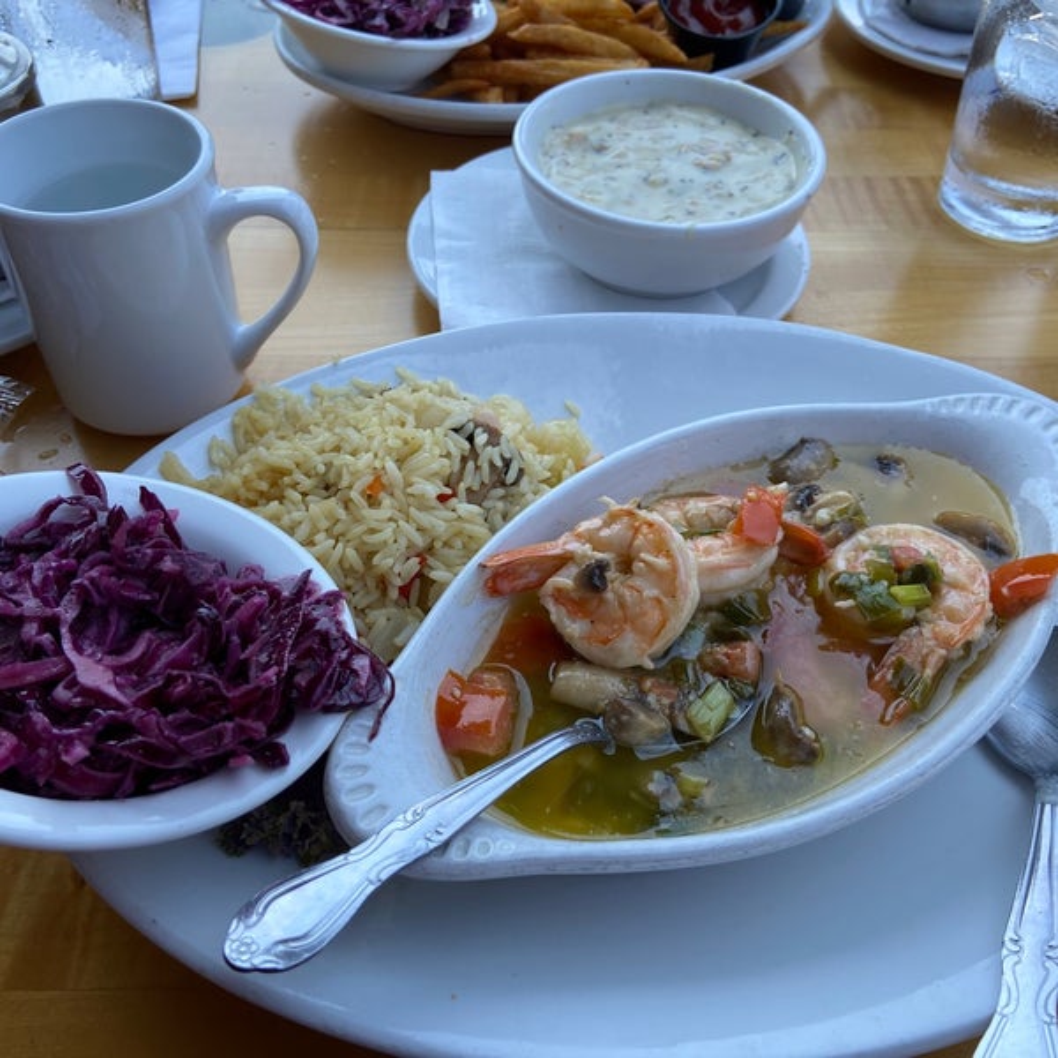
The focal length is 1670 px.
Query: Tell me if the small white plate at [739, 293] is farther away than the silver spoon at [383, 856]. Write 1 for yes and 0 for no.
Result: 1
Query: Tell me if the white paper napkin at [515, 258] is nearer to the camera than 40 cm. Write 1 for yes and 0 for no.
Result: 0
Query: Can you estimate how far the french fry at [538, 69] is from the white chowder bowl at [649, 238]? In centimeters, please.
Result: 15.7
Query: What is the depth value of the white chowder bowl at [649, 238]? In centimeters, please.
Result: 63.0
